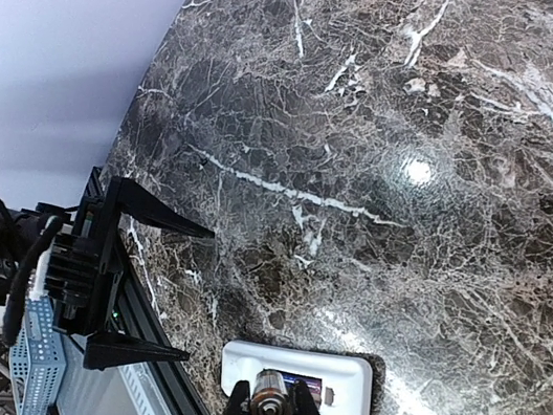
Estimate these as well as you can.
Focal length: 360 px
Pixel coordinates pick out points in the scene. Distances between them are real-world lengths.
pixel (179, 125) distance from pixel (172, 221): 0.22 m
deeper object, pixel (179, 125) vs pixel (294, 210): pixel (179, 125)
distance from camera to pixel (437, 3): 0.22 m
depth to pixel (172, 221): 0.25 m
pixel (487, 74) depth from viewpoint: 0.19 m
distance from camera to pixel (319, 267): 0.25 m
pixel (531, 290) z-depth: 0.15 m
